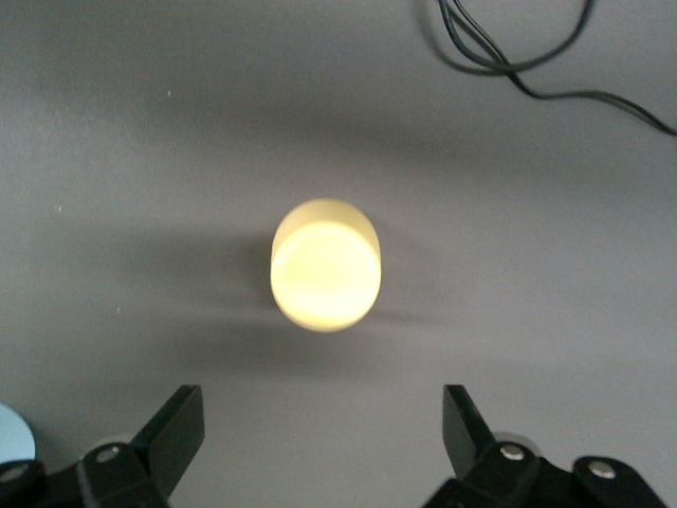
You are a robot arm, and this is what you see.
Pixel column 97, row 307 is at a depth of 0.295 meters.
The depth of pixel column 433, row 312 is 0.306 meters.
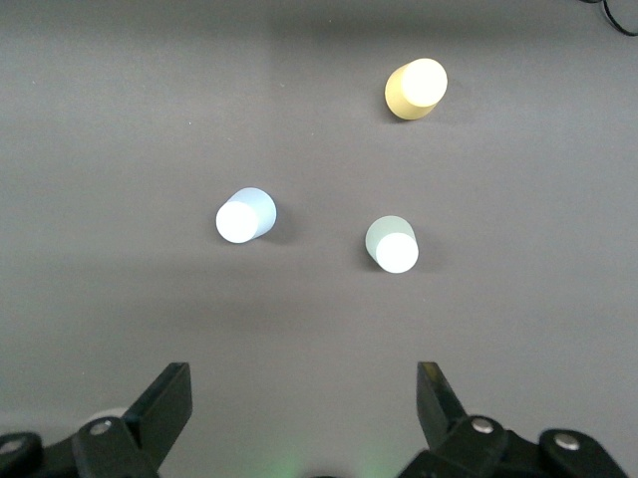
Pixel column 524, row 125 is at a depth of 0.557 meters.
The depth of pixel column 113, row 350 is 0.659 meters.
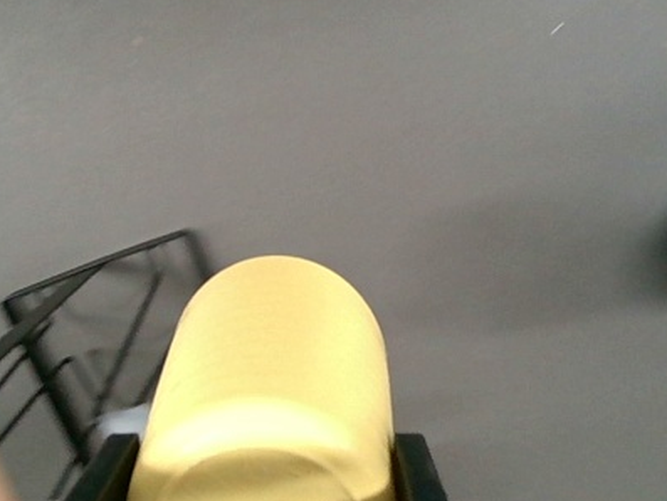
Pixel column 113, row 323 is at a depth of 0.413 meters.
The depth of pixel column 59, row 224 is 0.395 meters.
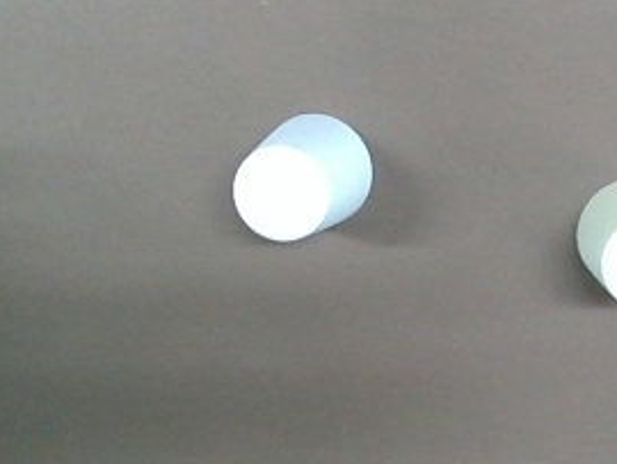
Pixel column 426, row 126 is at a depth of 0.585 meters.
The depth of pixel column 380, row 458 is 0.643 meters.
